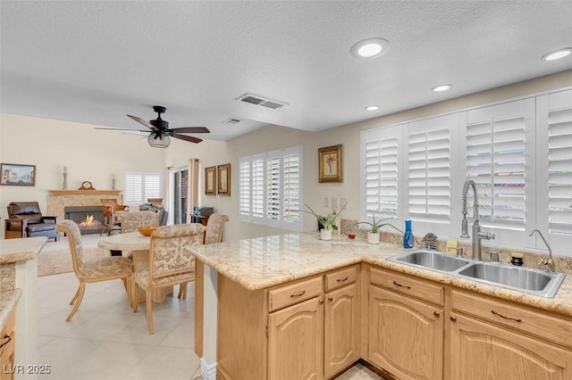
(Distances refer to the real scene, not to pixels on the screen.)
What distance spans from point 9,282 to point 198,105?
1815 millimetres

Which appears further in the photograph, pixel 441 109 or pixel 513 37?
pixel 441 109

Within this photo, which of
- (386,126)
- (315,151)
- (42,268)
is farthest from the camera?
(42,268)

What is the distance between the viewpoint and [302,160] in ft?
12.0

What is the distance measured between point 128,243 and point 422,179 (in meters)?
3.13

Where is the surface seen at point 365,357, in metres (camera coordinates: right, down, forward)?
(0.61, 1.28, 2.03)

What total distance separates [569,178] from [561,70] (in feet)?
2.31

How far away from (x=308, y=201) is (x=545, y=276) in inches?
92.1

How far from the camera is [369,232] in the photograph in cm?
261

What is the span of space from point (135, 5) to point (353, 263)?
198 centimetres

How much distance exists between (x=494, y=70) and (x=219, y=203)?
4.87 m

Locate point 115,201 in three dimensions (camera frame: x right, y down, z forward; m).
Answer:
(-5.44, 0.36, 8.45)

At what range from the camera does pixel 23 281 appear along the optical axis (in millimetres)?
1420

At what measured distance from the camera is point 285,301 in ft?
5.19

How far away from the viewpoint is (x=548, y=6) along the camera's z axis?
1116mm

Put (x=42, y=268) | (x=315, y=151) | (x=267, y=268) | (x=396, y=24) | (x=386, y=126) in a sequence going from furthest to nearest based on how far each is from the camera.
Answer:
(x=42, y=268)
(x=315, y=151)
(x=386, y=126)
(x=267, y=268)
(x=396, y=24)

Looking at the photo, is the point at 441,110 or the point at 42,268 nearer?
the point at 441,110

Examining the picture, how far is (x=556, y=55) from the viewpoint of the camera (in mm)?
1513

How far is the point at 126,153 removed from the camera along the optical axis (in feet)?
29.1

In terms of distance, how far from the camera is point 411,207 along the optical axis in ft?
8.07

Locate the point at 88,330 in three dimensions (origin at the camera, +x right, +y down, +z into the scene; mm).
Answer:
(-1910, 1364, 2566)

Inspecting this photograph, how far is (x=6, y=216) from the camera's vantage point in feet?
23.0

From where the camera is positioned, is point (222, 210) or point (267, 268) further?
point (222, 210)
